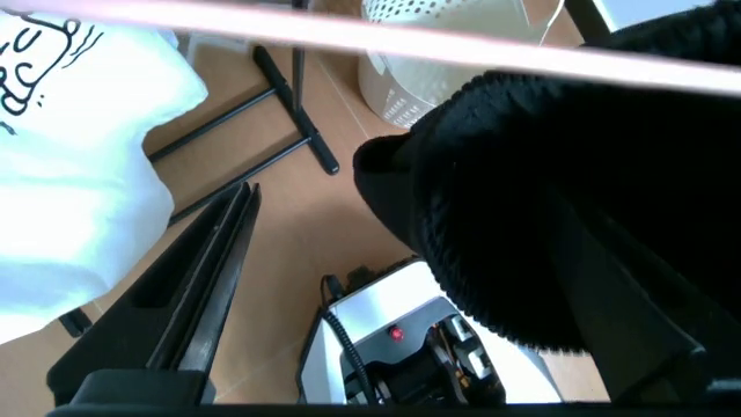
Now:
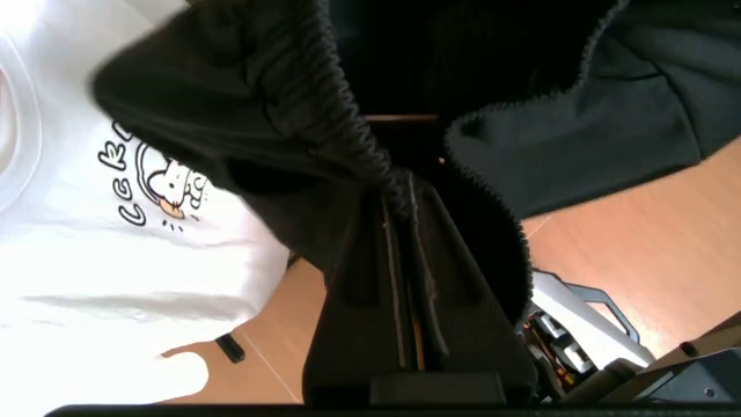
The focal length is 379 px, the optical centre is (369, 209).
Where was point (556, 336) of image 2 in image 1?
[462, 339]
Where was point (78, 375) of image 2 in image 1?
out of view
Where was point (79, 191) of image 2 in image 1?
out of view
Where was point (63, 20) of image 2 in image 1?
out of view
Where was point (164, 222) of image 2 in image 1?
out of view
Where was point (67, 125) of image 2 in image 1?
out of view
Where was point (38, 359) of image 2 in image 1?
out of view
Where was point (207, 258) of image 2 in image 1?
[22, 199]
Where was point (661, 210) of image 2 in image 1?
hidden
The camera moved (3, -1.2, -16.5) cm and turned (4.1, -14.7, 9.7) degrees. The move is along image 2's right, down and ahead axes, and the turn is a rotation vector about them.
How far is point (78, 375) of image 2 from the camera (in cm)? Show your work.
Same point in image 1: out of view, so can't triangulate
Estimated depth ≈ 32.6 cm
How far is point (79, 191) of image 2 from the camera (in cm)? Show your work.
Same point in image 1: out of view, so can't triangulate
Estimated depth ≈ 36.3 cm
